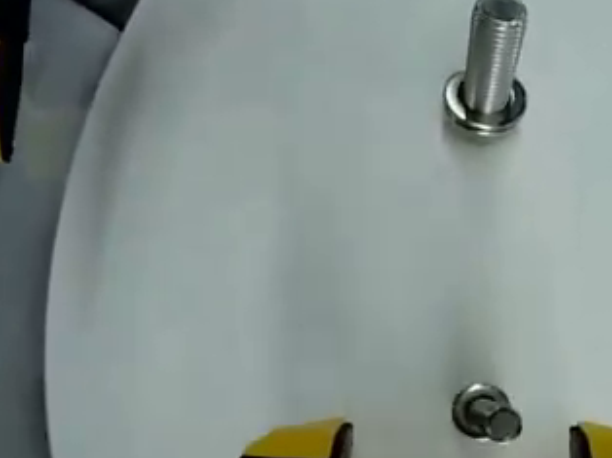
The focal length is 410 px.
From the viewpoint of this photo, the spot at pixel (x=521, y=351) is 5.1 inches away.
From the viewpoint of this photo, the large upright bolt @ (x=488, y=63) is 5.1 inches away.
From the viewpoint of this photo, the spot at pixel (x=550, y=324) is 5.1 inches away.
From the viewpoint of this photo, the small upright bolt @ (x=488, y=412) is 4.5 inches away.
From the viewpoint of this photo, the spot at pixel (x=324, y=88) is 7.9 inches away.
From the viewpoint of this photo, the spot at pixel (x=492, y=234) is 5.9 inches away.
